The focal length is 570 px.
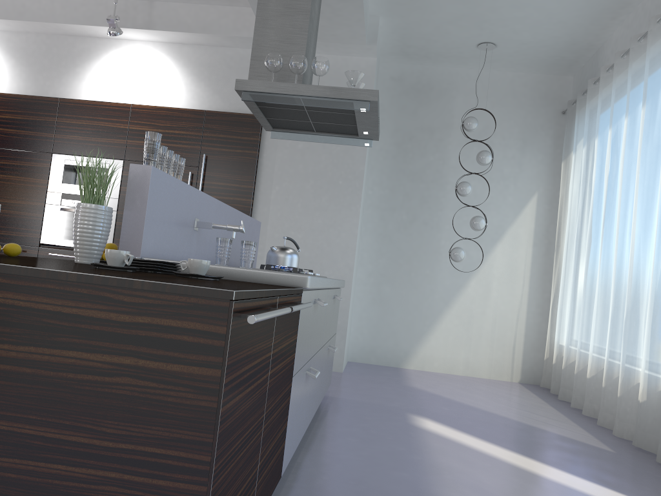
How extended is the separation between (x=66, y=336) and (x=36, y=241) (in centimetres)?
532

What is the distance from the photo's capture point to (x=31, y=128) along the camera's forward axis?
6083mm

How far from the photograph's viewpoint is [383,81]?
6709mm

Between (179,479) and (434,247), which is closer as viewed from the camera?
(179,479)

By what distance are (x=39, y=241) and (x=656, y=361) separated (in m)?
5.70

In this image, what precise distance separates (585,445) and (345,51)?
4.13 metres

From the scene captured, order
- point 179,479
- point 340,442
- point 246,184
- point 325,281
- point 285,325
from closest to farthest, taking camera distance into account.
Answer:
1. point 179,479
2. point 285,325
3. point 325,281
4. point 340,442
5. point 246,184

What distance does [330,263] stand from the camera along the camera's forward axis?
576 cm

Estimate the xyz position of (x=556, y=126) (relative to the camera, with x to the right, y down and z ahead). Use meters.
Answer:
(2.56, -1.38, 6.50)

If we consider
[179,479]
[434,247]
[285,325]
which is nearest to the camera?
[179,479]

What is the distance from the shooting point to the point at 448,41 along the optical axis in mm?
5951

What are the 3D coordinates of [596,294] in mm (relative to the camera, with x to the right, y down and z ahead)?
(2255, 392, 4859)

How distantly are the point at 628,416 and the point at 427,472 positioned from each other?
201 centimetres

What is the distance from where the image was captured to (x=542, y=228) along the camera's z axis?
6.44 m

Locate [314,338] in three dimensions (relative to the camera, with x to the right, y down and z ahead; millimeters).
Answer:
(-85, 468, 2954)

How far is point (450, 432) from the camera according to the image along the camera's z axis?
3.74m

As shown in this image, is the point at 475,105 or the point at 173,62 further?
the point at 475,105

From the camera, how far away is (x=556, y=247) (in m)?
6.12

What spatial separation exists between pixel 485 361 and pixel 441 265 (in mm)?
1172

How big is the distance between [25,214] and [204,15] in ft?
9.18

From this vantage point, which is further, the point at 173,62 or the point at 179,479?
the point at 173,62

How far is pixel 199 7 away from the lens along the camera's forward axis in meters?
5.75

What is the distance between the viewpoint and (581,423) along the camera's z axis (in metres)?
4.51
